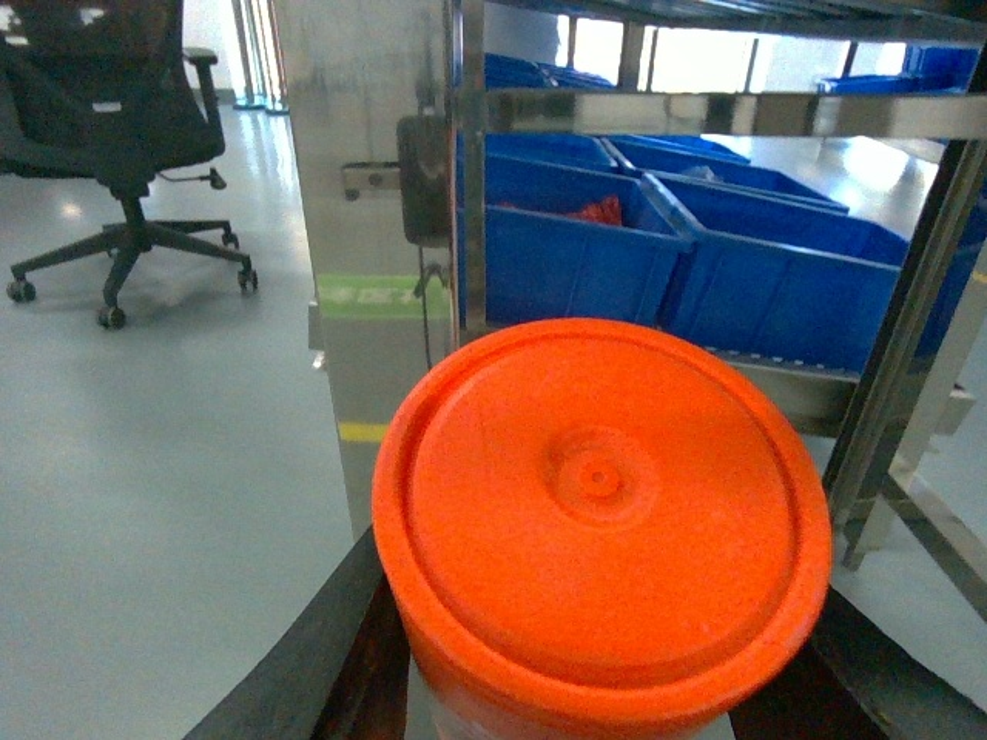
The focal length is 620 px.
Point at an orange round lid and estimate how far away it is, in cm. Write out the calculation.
Position in the image: (602, 511)
Edges: (373, 529), (830, 529)
Size in pixels = 830 - 373 = 457 px
Actual size ≈ 4.8 cm
Distance from the camera = focal length * actual size / size in pixels = 620 * 4.8 / 457 = 6.5 cm
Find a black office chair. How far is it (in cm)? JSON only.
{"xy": [108, 139], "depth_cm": 143.9}
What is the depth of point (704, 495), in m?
0.066
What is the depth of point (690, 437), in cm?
6.8
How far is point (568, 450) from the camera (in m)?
0.068
